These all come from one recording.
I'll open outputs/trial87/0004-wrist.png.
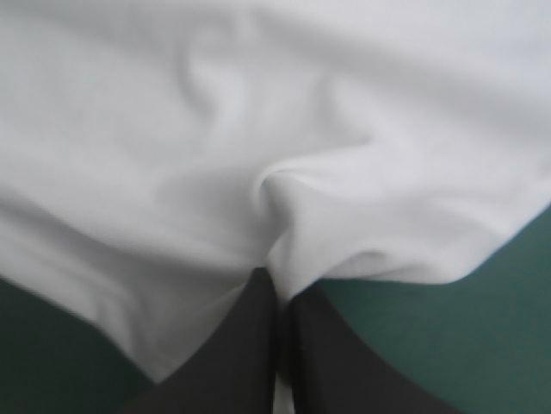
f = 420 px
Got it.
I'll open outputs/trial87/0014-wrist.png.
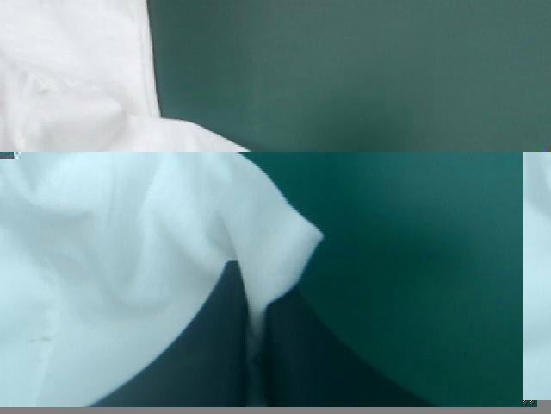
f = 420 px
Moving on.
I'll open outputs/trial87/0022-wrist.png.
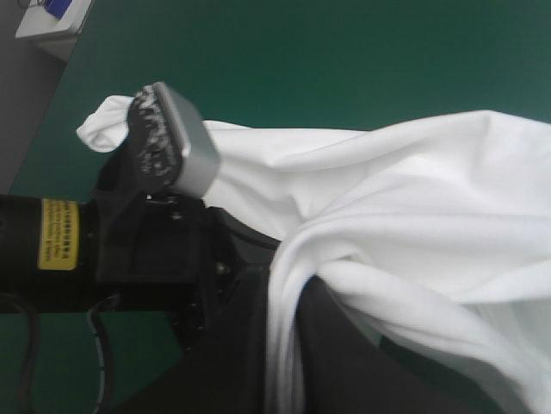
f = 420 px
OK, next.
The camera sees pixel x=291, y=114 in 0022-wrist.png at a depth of 37.3cm.
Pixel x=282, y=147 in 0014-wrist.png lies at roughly 15.2cm from the camera.
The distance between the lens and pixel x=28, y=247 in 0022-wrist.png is 19.5cm.
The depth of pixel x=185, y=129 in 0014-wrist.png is 15.4cm.
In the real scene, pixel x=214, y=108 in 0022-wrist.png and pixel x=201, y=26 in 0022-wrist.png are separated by 13.6cm, point to point.
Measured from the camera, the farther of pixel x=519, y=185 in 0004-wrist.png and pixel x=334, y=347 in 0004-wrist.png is pixel x=519, y=185 in 0004-wrist.png.
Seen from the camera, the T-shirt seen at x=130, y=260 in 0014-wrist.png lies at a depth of 15.1cm.
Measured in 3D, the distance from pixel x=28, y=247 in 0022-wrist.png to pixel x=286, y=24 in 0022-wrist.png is 31.7cm.
